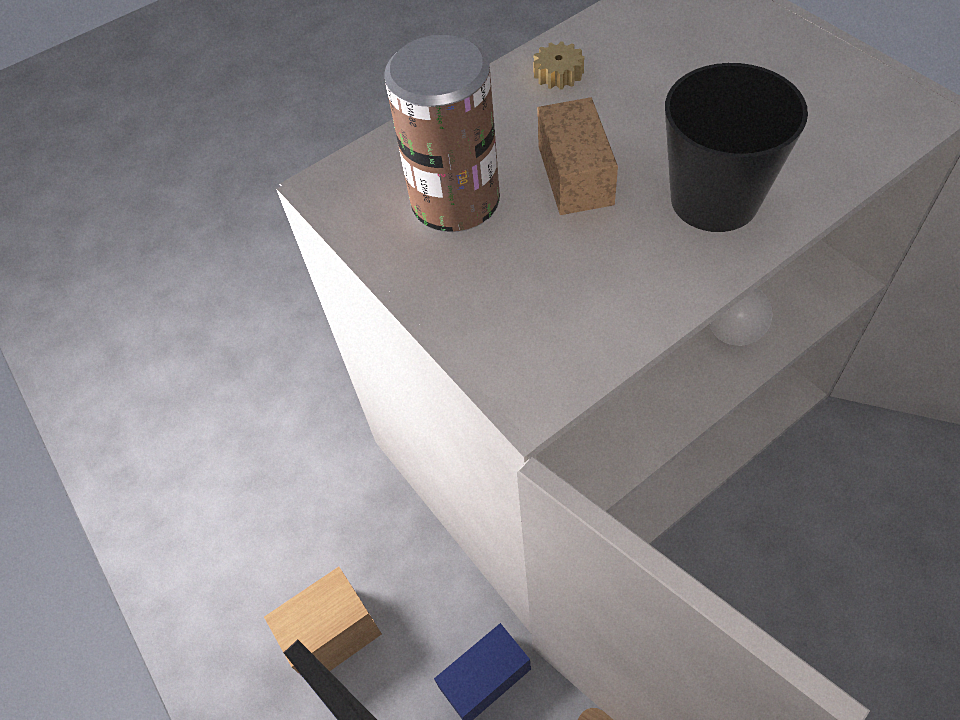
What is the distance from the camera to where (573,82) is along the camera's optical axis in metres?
0.676

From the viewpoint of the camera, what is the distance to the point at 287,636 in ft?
2.630

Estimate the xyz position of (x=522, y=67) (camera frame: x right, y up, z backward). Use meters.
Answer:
(0.035, 0.244, -0.697)

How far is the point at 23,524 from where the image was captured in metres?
1.648

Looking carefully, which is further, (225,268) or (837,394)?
(225,268)

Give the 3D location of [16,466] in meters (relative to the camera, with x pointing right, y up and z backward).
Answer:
(-0.955, -0.219, -1.721)

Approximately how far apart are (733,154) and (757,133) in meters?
0.084

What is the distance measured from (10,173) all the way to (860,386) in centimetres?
125.7

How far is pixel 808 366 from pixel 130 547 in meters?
0.805

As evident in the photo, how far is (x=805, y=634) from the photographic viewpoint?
2.754ft

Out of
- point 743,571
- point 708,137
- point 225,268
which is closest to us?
point 708,137

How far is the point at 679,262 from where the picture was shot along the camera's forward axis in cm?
57.3

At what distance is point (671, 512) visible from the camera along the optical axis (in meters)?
0.910

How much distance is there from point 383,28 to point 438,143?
1.009 m

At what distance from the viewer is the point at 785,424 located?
0.956 metres

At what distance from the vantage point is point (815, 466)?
93.6 cm

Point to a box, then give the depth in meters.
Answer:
[577,156], 0.579 meters

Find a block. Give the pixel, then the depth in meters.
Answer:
[483, 673], 0.801 meters

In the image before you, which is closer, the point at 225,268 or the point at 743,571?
the point at 743,571
